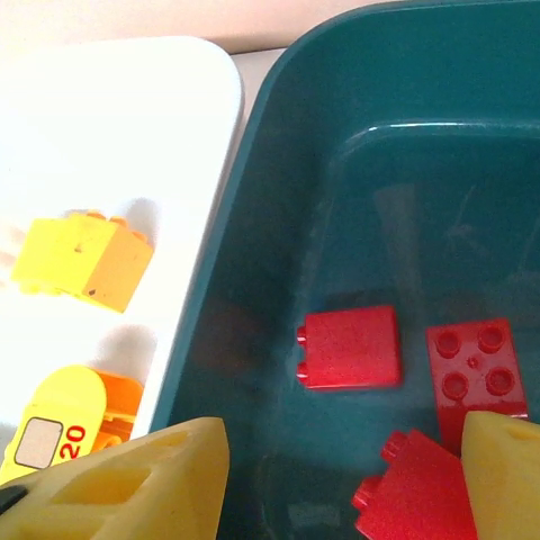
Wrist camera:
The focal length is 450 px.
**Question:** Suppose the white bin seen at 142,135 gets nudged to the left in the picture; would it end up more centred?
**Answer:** no

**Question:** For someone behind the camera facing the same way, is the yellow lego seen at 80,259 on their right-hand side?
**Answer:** no

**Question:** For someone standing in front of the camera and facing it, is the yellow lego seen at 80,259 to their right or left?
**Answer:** right

